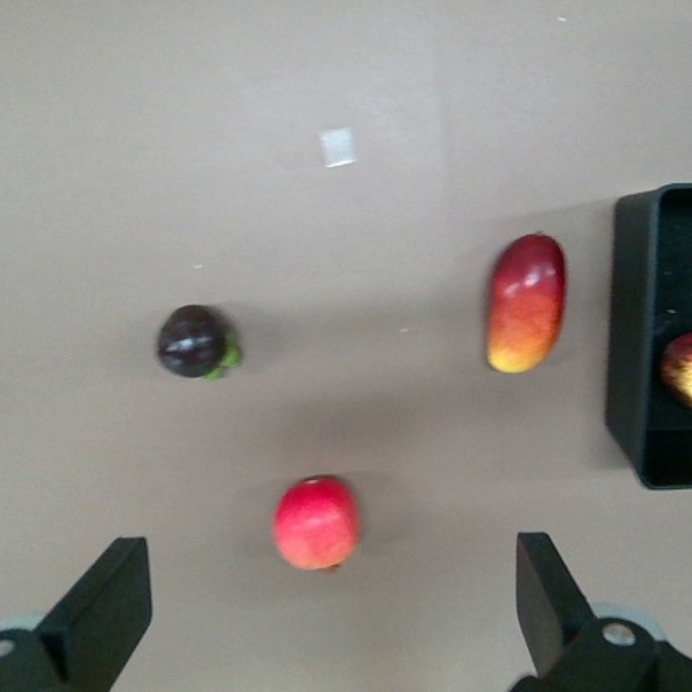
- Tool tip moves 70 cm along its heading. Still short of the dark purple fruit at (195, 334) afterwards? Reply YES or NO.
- NO.
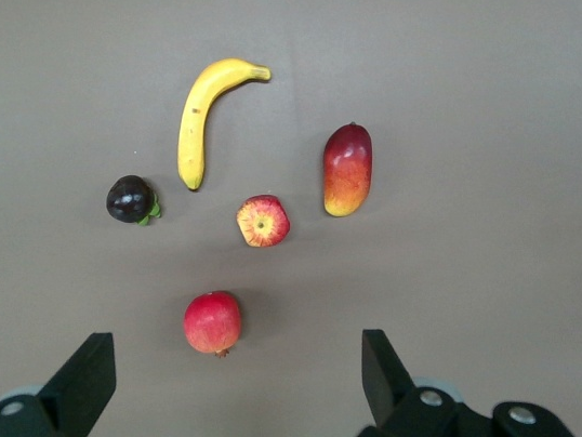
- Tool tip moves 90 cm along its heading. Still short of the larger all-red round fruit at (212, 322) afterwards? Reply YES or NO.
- NO.
